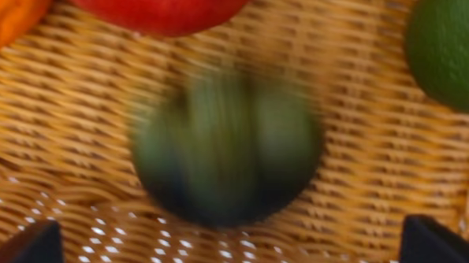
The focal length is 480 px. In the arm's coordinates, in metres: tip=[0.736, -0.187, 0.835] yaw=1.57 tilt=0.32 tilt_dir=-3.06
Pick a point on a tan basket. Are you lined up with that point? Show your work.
Tan basket: at (49, 98)
Where the gripper would land: (222, 166)
Gap right in the image ≈ -0.077 m
Gap up in the image ≈ 0.030 m
Image right, in the arm's axes = (cos(yaw), sin(yaw)) = (cos(1.57), sin(1.57)) = (0.001, 1.000)
Image up, in the arm's axes = (-sin(yaw), cos(yaw)) = (-1.000, 0.001)
Move = gap right × image right + gap up × image up = -0.077 × (0.001, 1.000) + 0.030 × (-1.000, 0.001) = (-0.030, -0.077) m
New position = tip + move = (0.736, -0.187) + (-0.030, -0.077) = (0.706, -0.264) m
Length of the move = √((-0.030)² + (-0.077)²) = 0.083 m
Lined up (within 0.02 m)? 0.083 ≥ 0.02, so no
